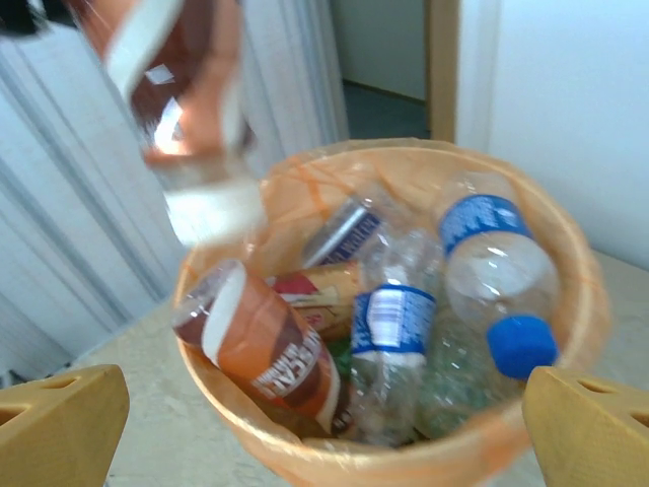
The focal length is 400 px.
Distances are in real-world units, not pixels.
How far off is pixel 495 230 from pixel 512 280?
0.035 metres

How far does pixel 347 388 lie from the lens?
0.274 metres

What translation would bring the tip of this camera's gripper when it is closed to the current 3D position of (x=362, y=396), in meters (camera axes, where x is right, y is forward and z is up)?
(0.025, 0.162, -0.065)

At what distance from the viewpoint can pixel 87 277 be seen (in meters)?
0.662

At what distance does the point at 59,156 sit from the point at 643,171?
0.789 metres

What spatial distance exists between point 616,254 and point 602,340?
0.500 m

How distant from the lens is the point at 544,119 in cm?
57.9

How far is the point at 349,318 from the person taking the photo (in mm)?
303

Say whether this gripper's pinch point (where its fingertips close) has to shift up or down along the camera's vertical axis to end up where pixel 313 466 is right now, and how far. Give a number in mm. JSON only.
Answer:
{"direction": "down", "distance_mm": 69}

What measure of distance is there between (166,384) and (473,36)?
0.680 m

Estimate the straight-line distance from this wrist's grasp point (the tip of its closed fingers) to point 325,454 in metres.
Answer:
0.104

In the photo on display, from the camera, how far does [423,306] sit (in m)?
0.246

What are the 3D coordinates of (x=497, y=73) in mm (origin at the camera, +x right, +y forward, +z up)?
(264, 598, 252)

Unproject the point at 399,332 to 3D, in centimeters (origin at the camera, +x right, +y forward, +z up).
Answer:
(4.5, 23.5, -5.4)

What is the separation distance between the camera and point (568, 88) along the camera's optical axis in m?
0.530

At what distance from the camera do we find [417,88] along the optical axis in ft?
8.229

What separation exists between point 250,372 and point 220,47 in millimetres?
175

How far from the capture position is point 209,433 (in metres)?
0.504

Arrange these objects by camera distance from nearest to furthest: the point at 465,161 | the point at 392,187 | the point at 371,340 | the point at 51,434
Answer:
1. the point at 51,434
2. the point at 371,340
3. the point at 465,161
4. the point at 392,187

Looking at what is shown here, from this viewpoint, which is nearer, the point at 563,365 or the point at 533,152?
the point at 563,365

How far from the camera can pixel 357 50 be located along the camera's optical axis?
2.742 metres

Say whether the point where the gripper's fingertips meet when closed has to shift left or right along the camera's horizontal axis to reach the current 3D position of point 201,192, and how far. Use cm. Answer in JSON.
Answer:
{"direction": "left", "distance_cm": 4.0}

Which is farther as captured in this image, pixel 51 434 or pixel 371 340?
pixel 371 340

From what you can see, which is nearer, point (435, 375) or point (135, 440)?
point (435, 375)

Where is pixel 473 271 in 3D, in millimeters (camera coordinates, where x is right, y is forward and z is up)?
(85, 225, -17)

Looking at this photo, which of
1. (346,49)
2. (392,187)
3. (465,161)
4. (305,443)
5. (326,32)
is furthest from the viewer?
(346,49)
